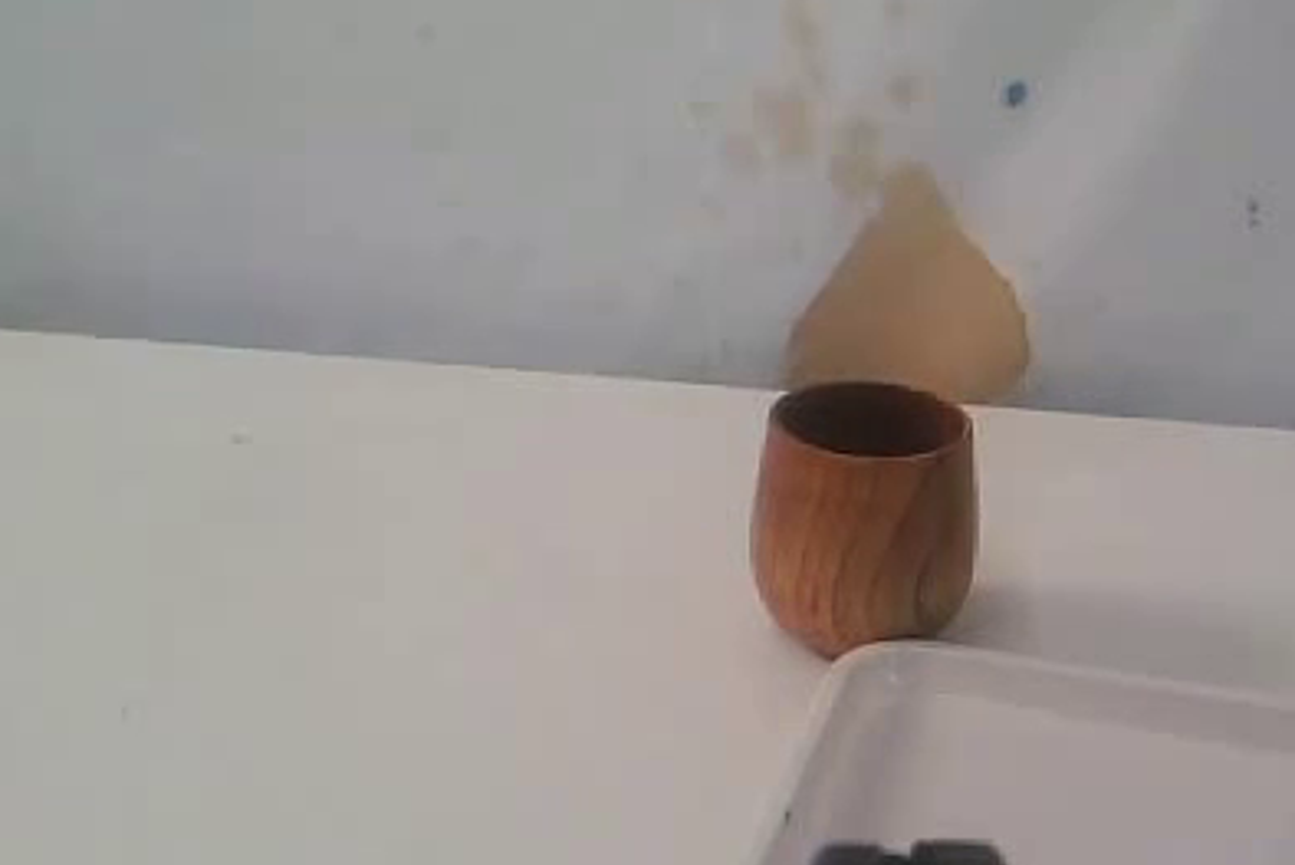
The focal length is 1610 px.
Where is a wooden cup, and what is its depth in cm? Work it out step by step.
Location: (866, 508)
Edges: (864, 383), (864, 642)
Size in pixels = 642 − 383 = 259 px
Actual size ≈ 8.6 cm
Distance = focal length × actual size / size in pixels = 1610 × 8.6 / 259 = 53.5 cm
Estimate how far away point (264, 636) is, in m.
0.526
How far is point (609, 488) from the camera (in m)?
0.641
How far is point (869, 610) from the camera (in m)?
0.506
